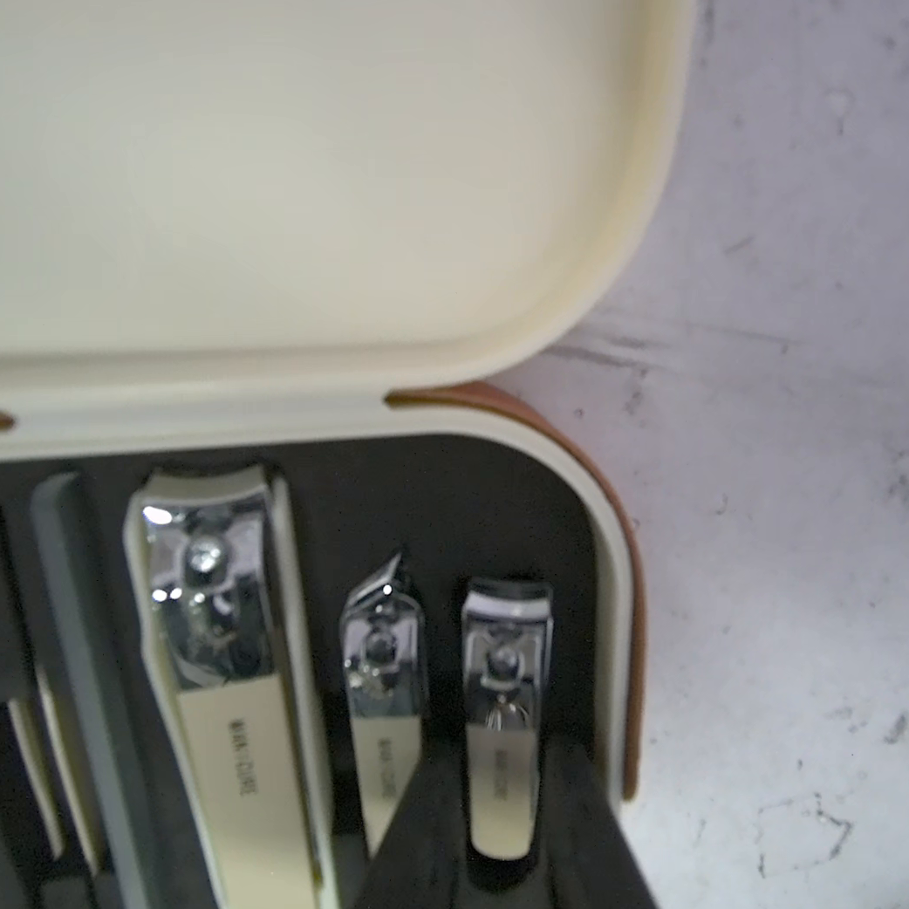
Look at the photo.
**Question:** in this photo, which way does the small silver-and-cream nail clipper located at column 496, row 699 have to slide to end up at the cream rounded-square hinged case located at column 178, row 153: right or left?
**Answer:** Left.

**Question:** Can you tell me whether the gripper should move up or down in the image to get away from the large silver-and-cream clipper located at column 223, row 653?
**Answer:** Down.

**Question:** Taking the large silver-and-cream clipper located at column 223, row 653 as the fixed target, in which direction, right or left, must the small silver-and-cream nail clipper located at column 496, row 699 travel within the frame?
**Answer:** Left.

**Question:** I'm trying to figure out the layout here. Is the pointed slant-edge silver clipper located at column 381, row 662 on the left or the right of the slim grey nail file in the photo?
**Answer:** Right.

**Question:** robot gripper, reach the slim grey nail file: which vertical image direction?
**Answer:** Up.

